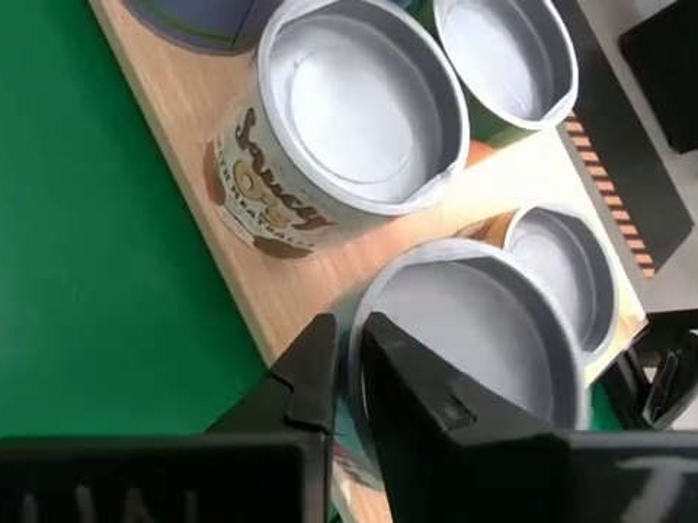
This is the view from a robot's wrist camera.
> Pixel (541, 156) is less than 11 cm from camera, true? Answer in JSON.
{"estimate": false}
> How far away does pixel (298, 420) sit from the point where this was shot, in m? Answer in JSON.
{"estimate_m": 0.062}
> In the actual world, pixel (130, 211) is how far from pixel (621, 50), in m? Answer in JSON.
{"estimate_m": 2.546}
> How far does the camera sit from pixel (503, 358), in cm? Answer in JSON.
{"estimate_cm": 12.5}
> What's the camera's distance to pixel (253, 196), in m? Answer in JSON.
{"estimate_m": 0.132}
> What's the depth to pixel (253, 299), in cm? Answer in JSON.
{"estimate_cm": 15.6}
